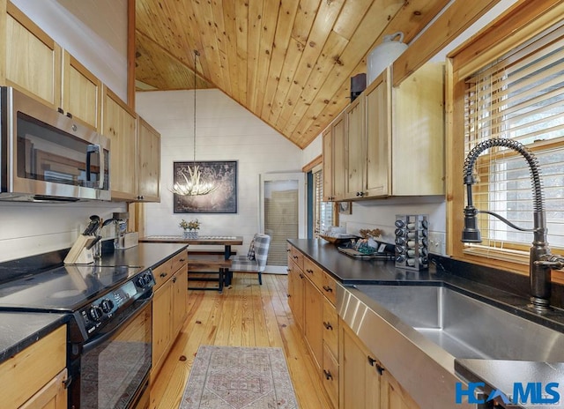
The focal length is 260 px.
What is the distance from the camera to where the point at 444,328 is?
132cm

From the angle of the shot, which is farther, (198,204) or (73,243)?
(198,204)

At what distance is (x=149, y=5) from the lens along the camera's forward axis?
3.35 m

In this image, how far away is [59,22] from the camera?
1843 millimetres

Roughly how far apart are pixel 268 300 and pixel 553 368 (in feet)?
11.2

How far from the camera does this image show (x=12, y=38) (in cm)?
118

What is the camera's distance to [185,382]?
6.49ft

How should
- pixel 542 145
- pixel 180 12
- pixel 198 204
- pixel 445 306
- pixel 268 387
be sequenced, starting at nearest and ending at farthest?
pixel 542 145, pixel 445 306, pixel 268 387, pixel 180 12, pixel 198 204

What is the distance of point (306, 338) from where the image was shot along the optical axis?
7.60 ft

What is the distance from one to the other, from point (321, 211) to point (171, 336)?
2.96 metres

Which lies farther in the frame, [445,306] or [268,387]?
[268,387]

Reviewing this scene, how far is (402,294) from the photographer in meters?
1.39

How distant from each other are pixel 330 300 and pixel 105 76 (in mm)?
2793

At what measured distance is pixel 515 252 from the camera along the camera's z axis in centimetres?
120

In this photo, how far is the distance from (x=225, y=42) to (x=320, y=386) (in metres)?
3.75

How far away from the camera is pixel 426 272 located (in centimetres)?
158

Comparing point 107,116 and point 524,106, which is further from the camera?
point 107,116

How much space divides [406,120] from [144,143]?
2.47 metres

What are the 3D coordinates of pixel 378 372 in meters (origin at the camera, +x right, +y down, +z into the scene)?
(0.38, 0.67, 1.05)

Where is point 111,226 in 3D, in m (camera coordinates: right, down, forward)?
(-1.64, 0.21, 2.53)

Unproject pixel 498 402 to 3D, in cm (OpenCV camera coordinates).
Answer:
(45, 41, 54)

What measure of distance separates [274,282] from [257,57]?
3480 mm

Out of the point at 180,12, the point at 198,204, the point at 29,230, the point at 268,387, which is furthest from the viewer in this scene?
the point at 198,204
